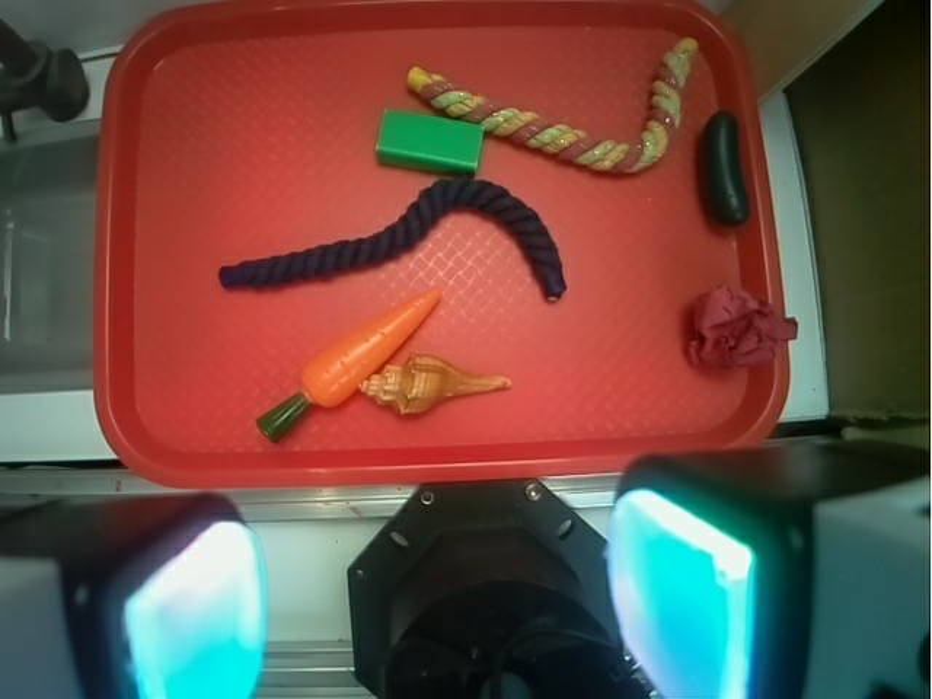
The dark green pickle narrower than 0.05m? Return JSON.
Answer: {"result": true}
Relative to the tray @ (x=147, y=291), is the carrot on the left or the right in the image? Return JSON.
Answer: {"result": "right"}
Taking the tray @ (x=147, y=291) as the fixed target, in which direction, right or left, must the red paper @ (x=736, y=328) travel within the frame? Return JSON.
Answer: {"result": "left"}
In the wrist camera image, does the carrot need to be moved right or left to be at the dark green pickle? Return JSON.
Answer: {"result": "right"}
